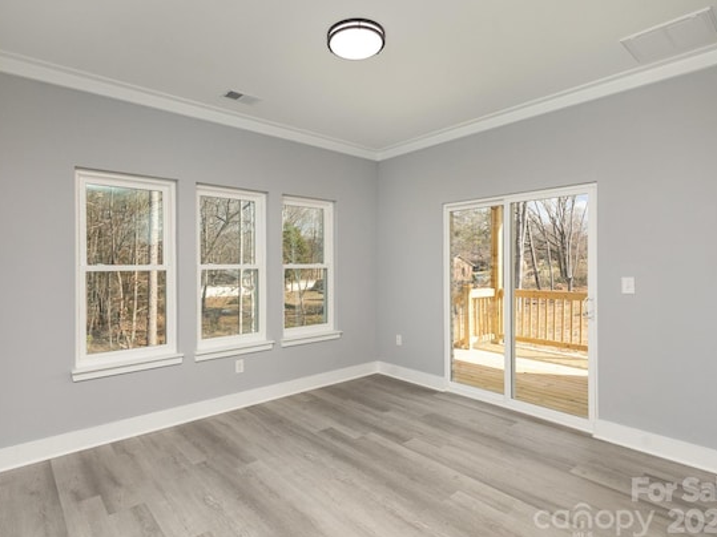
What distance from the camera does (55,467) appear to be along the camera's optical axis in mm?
2781

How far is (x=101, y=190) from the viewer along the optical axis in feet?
10.8

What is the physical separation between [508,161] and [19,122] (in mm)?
3883

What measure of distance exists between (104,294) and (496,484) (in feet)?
10.3

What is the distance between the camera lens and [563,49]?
2.85 meters

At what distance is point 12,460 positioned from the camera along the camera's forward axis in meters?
2.77

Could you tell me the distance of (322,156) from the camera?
4.72 meters

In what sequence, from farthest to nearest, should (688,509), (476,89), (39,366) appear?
(476,89) → (39,366) → (688,509)

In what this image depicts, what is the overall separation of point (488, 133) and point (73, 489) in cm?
430

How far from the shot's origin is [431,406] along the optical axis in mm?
4102

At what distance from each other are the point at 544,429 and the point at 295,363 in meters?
2.40

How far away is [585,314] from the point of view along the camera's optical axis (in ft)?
11.7

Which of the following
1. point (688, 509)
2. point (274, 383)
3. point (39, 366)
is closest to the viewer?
point (688, 509)

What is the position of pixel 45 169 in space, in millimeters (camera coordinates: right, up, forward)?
(-2209, 699, 2939)

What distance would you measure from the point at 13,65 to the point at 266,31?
69.8 inches

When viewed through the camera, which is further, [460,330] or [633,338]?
[460,330]

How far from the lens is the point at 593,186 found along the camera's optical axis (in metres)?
3.49

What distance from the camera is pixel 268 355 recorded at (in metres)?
4.22

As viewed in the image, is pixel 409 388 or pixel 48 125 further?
pixel 409 388

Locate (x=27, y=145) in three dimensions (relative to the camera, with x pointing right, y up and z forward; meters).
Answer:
(-2.28, 0.85, 2.86)

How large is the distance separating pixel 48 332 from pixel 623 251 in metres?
4.25

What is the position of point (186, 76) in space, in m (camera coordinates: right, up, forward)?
(-1.27, 1.41, 3.11)

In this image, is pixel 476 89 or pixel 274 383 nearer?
pixel 476 89
